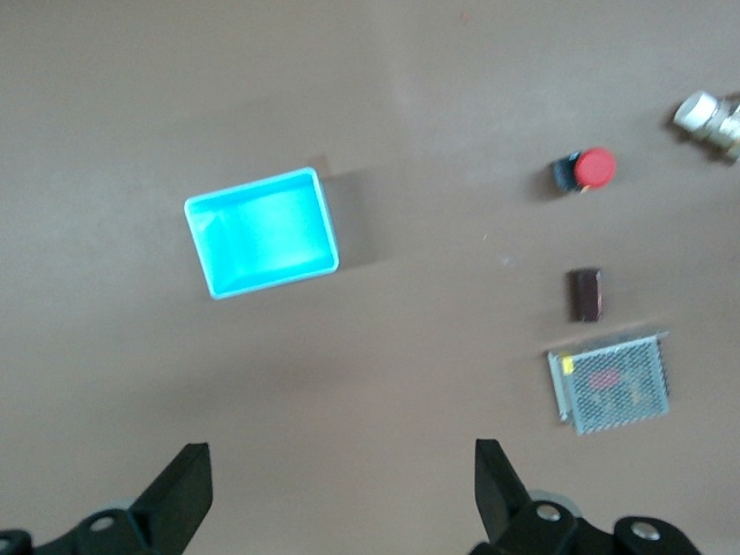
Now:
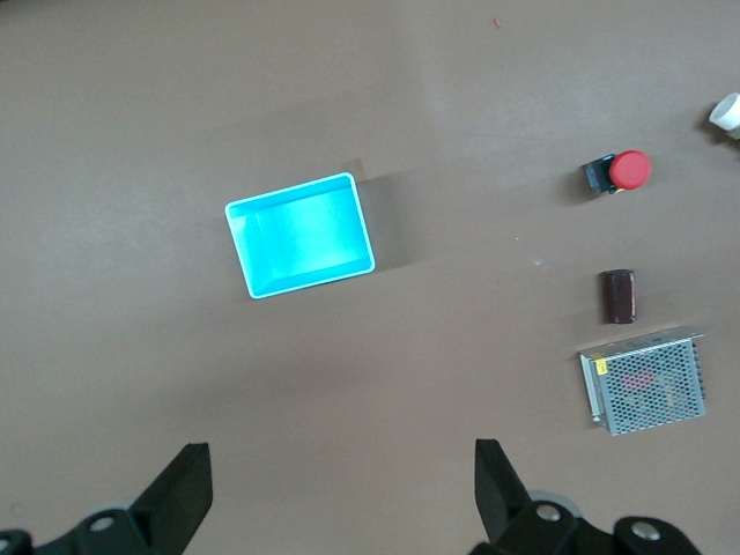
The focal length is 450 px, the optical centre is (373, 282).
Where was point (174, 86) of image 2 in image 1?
[131, 77]
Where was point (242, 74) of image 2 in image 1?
[202, 66]
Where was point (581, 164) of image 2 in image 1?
[548, 162]
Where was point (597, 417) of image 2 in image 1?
[564, 416]
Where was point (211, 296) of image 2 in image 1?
[173, 295]
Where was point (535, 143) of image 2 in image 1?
[503, 140]
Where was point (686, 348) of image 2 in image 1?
[651, 346]
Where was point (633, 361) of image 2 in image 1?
[599, 359]
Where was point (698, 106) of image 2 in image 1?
[664, 105]
